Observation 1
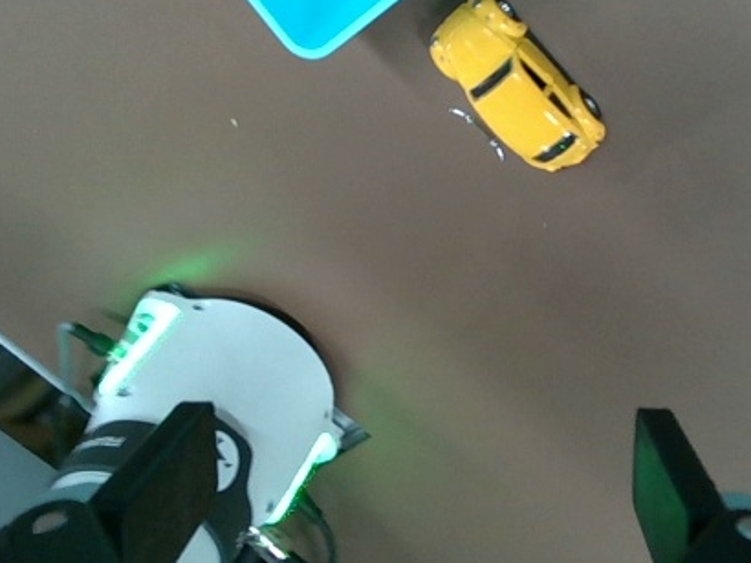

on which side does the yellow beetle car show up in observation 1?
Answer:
right
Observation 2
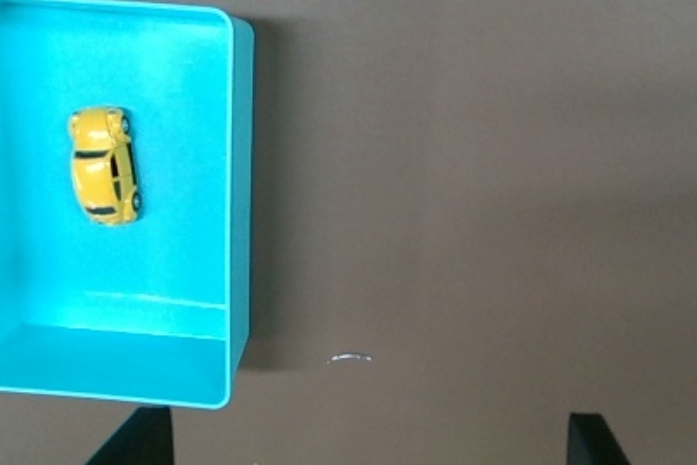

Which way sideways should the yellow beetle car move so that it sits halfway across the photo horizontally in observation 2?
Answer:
right
